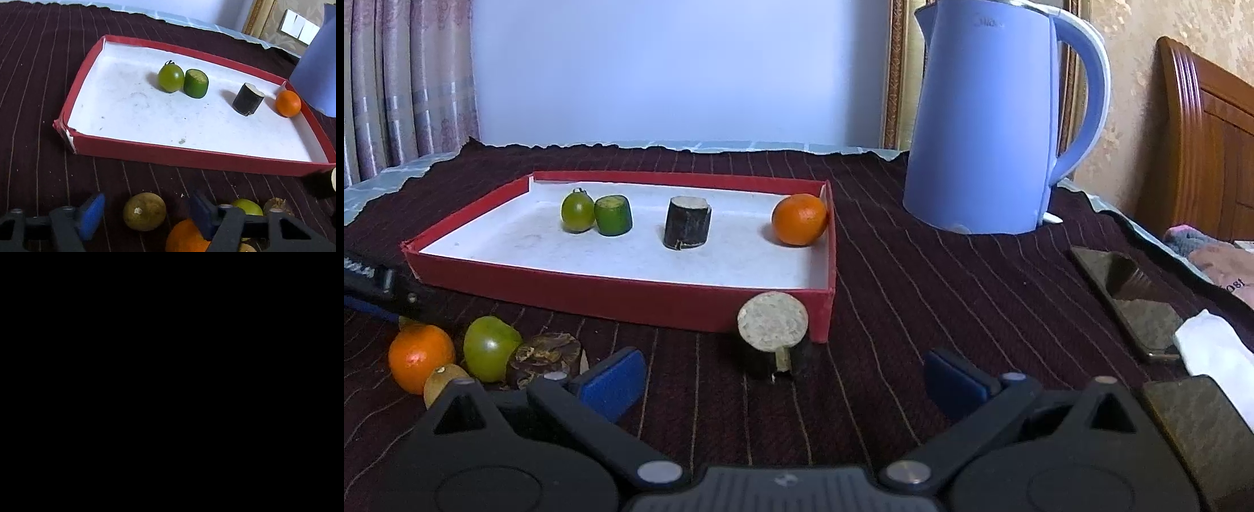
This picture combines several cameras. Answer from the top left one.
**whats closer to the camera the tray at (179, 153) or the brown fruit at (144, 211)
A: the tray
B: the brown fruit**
B

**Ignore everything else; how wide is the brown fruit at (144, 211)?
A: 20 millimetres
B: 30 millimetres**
B

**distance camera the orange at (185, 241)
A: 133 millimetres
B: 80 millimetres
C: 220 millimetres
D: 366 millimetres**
A

